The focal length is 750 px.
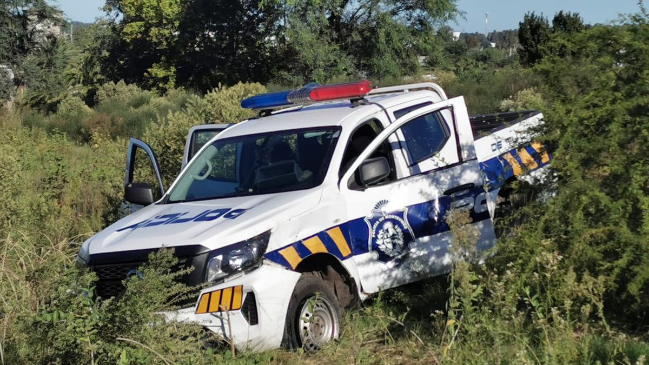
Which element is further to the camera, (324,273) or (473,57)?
(473,57)

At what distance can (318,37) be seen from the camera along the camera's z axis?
35.4m

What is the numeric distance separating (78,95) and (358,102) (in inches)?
2029

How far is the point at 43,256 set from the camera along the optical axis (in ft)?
21.6

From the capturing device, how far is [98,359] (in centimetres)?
427

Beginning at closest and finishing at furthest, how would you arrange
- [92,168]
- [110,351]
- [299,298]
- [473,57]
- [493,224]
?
[110,351], [299,298], [493,224], [92,168], [473,57]

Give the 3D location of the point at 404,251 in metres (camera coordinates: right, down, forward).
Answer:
(0.62, 0.54, 5.88)

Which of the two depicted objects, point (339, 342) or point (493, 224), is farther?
point (493, 224)

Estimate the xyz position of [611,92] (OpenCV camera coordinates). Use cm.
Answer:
(195, -61, 510)

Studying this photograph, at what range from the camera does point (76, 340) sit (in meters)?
4.25

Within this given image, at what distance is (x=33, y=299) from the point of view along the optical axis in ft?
19.1

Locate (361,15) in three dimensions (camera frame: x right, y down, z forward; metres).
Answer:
(1.75, -8.03, 36.12)

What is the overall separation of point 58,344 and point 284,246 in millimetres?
1552

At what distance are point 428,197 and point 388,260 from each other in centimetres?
67

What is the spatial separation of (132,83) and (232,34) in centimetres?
931

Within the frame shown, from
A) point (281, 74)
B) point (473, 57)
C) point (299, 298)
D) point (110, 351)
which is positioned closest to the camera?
point (110, 351)

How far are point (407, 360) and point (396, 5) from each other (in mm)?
32167

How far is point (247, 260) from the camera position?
4.89m

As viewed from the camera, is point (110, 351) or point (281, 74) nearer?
point (110, 351)

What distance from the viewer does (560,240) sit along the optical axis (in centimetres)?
509

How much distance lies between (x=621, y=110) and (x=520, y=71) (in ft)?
4.66

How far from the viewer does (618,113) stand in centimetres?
496

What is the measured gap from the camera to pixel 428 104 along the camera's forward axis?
7.32 metres
